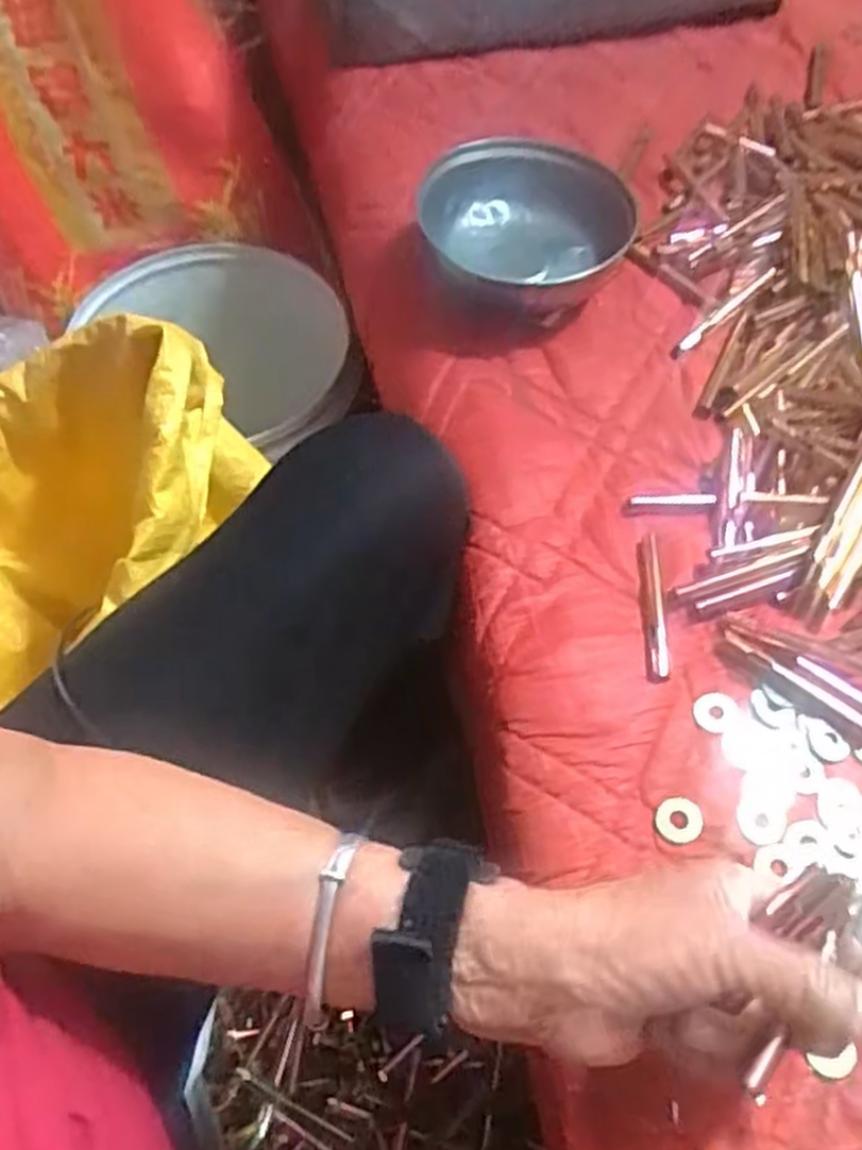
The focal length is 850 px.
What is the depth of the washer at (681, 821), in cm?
41.3
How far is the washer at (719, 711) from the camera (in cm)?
44.5
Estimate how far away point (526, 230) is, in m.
0.554
